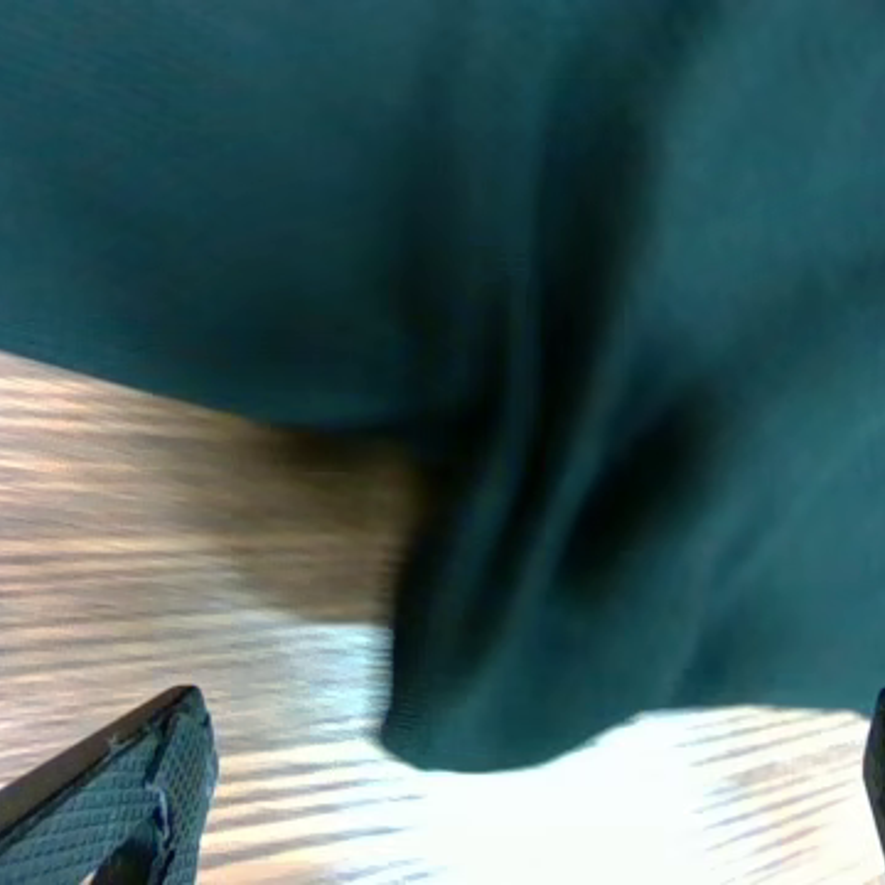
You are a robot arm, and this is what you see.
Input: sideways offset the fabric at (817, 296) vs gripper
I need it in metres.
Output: Right by 0.058 metres
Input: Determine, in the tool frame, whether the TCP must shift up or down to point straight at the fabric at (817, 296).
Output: Up
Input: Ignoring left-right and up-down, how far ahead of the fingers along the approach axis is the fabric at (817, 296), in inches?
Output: Roughly 3.7 inches
